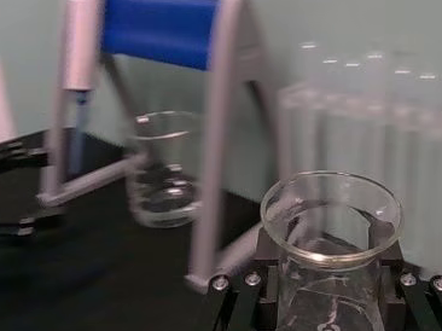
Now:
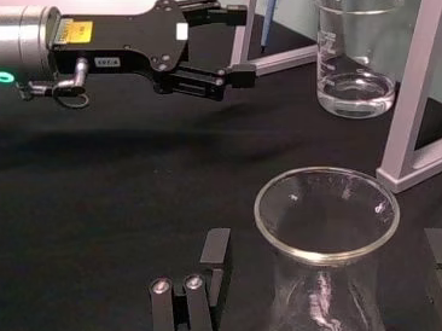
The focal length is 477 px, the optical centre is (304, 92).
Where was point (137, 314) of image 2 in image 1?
out of view
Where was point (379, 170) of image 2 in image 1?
[187, 277]
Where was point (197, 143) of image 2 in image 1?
[8, 285]
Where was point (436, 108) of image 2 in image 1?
[242, 204]
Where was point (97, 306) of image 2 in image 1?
out of view
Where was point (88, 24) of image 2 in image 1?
out of view
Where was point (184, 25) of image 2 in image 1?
out of view
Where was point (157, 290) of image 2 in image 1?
on the gripper
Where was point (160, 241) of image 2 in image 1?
out of view
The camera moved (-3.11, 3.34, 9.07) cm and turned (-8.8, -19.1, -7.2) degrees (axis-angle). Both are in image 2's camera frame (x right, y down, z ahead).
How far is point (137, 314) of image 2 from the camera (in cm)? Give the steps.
In image 1: out of view, so can't triangulate
Depth ~ 28.6 cm
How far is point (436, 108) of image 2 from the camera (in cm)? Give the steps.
In image 1: (242, 204)
Lens distortion: small
Without the rotation = (242, 204) rotated by (8.8, 19.1, 7.2) degrees = (393, 131)
Shift in x = 393 - 436 = -43 px
Pixels from centre = 393 - 304 = 89 px
Depth = (focal length * move right - pixels from centre * move ahead) / shift = (477 * (-3.11) - 89 * 9.07) / (-43) = (-1483.47 - 807.23) / (-43) = -2290.7 / (-43) = 53.3 cm
